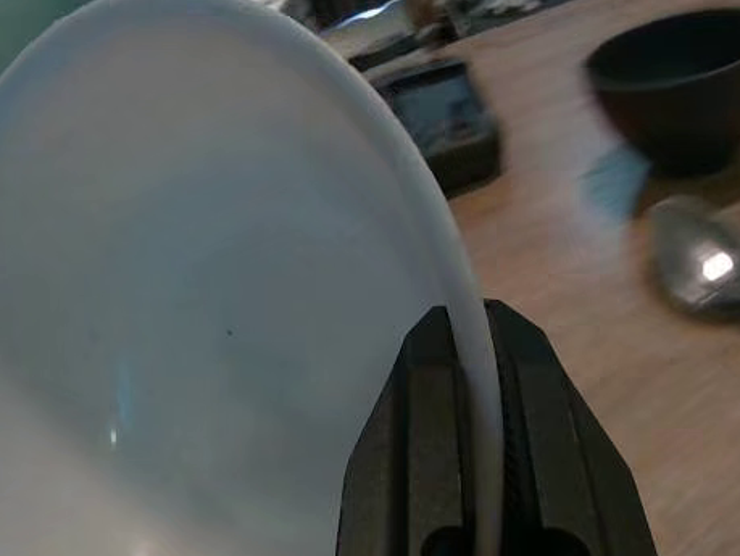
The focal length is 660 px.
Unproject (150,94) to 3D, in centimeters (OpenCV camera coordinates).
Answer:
(-4.3, -3.6, 12.9)

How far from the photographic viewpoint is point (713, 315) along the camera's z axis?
0.259 m

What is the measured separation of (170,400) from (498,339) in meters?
0.097

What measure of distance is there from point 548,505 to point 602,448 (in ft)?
0.034

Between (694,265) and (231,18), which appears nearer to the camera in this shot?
(231,18)

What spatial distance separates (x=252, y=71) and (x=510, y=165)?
1.095ft

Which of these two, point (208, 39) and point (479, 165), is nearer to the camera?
point (208, 39)

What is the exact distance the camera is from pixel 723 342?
248 mm

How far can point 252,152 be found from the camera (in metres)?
0.129

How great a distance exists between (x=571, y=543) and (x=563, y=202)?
324mm

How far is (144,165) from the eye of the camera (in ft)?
0.465

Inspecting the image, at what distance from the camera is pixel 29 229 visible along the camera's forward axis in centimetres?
15.0

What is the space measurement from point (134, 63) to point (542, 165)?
1.070ft

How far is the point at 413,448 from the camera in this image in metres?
0.072

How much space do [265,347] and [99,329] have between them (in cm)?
4.5

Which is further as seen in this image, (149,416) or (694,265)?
(694,265)

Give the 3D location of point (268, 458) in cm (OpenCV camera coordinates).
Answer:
(-2.2, 3.8, 14.4)

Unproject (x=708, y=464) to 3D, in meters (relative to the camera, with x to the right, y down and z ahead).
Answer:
(0.109, 0.060, 0.212)

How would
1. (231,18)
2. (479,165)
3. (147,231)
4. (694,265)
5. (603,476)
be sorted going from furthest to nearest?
(479,165) > (694,265) > (147,231) > (231,18) > (603,476)

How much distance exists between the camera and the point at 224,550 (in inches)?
5.76

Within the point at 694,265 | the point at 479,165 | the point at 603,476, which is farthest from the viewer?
the point at 479,165

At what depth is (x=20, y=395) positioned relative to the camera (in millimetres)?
157

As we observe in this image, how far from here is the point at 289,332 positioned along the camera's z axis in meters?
0.136
